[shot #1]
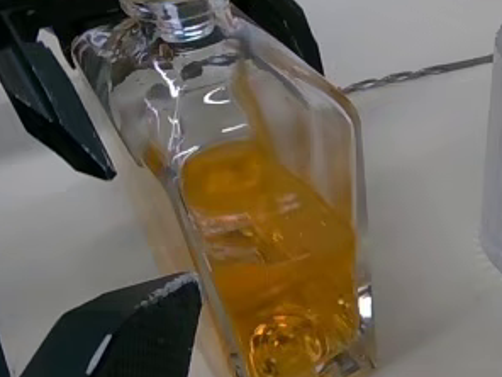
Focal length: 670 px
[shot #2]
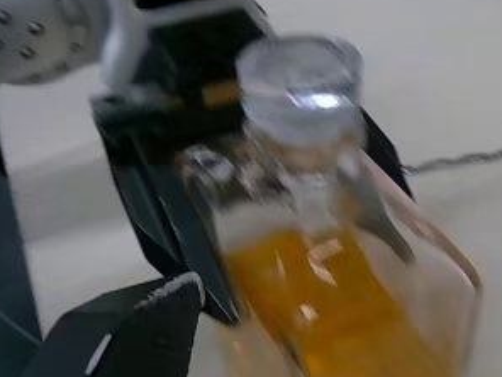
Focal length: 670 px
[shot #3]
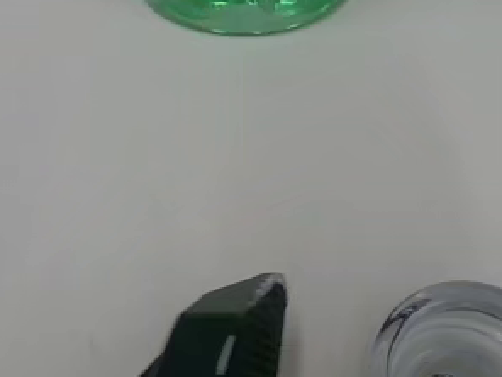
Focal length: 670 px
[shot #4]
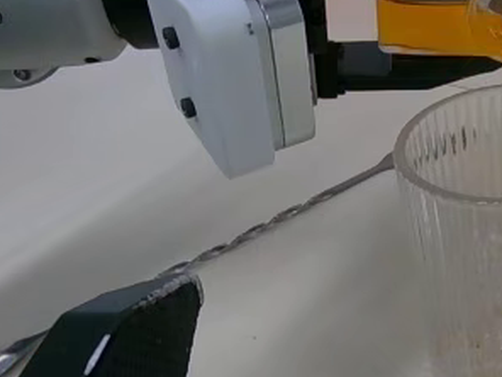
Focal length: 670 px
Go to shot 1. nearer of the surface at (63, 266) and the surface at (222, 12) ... the surface at (222, 12)
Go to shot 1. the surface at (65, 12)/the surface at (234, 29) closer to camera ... the surface at (234, 29)
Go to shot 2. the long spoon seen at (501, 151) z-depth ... 36 centimeters
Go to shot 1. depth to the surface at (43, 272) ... 30 centimeters
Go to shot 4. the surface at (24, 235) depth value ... 40 centimeters
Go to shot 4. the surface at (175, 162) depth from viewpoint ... 42 centimeters
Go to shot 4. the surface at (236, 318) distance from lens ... 29 centimeters
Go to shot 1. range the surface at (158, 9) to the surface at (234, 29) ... 2 centimeters
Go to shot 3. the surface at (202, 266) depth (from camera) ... 12 centimeters
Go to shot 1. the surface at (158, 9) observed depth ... 17 centimeters
